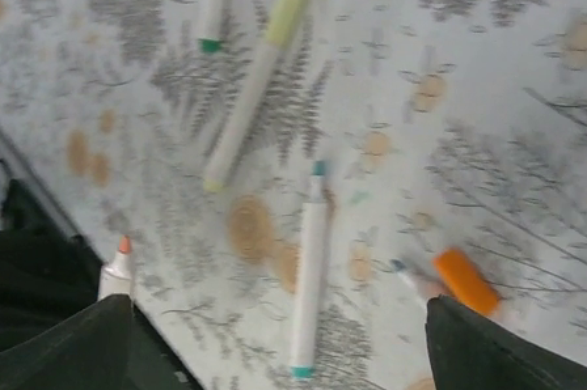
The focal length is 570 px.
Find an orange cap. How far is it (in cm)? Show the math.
Pixel: (459, 274)
Opposite edges: (442, 252), (491, 314)
Apparent size = sqrt((491 - 442)^2 + (314 - 252)^2) = 79 px
Real size: about 3.1 cm
Depth = focal length * real size / apparent size = 570 * 3.1 / 79 = 22.4 cm
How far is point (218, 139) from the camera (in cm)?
34.3
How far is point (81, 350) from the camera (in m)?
0.11
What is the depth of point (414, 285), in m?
0.25
